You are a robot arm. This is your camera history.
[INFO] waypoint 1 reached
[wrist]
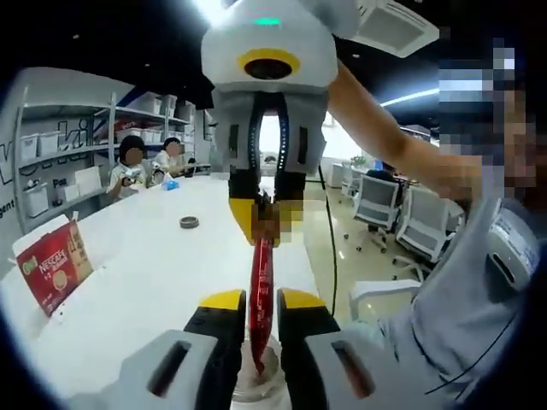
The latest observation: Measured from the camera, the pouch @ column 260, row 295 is 0.1 m away.
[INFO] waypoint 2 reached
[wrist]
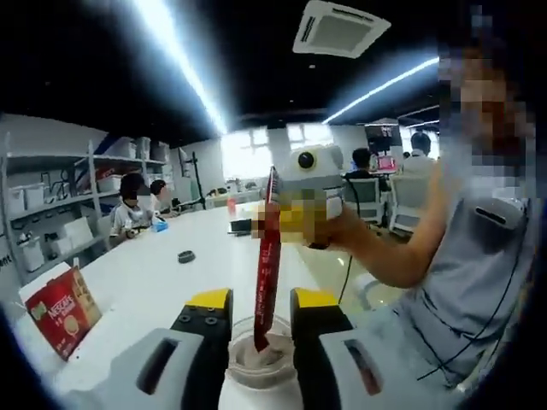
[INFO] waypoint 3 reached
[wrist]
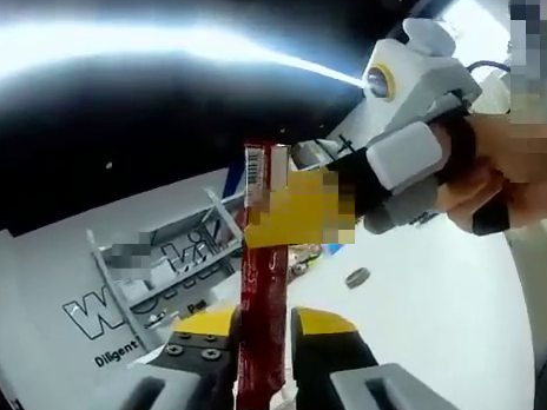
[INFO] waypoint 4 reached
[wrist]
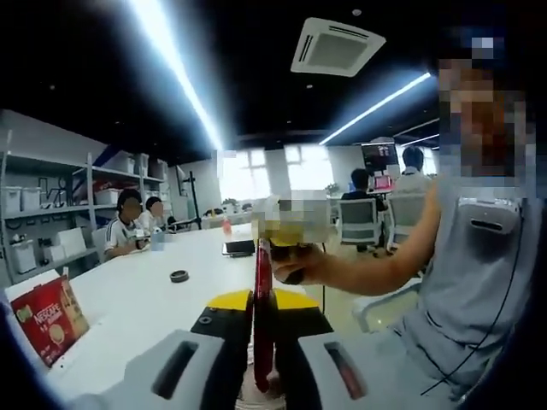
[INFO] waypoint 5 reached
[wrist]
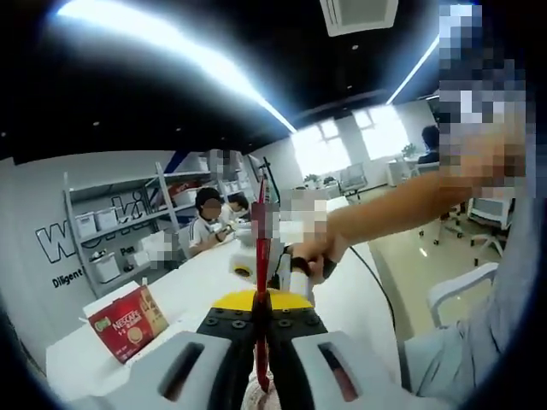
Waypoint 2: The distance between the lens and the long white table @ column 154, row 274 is 0.6 m.
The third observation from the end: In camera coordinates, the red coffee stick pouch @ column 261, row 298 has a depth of 0.1 m.
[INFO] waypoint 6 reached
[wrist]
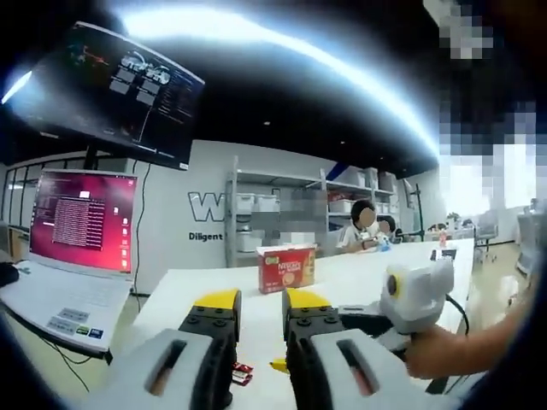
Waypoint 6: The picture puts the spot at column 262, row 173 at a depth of 2.6 m.
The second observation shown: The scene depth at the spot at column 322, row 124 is 5.2 m.
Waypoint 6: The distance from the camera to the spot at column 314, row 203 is 3.6 m.
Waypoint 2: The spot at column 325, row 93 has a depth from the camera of 3.3 m.
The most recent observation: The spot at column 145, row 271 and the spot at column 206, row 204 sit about 1.5 m from each other.
